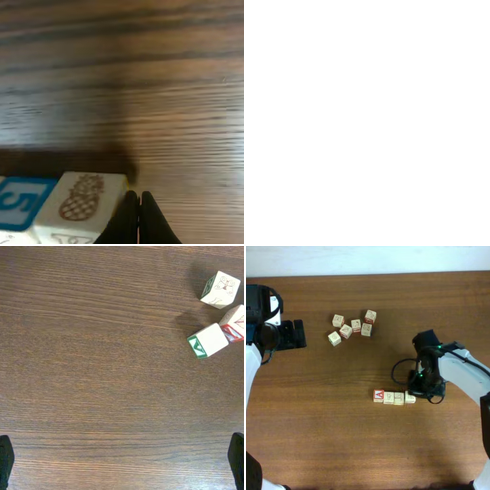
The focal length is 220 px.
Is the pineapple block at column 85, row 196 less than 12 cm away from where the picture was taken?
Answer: yes
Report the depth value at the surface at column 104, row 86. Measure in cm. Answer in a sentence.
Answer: Measured from the camera, the surface at column 104, row 86 is 8.3 cm away.
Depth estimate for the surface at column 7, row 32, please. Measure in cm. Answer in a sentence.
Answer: The distance between the lens and the surface at column 7, row 32 is 8.1 cm.
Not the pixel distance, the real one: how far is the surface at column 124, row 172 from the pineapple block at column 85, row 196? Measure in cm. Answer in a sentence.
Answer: The vector from the surface at column 124, row 172 to the pineapple block at column 85, row 196 has a length of 2.0 cm.
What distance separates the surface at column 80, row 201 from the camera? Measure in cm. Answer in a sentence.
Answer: In camera coordinates, the surface at column 80, row 201 has a depth of 9.1 cm.
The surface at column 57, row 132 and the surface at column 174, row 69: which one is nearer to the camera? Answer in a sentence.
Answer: Of the surface at column 57, row 132 and the surface at column 174, row 69, the one in front from the camera's view is the surface at column 174, row 69.
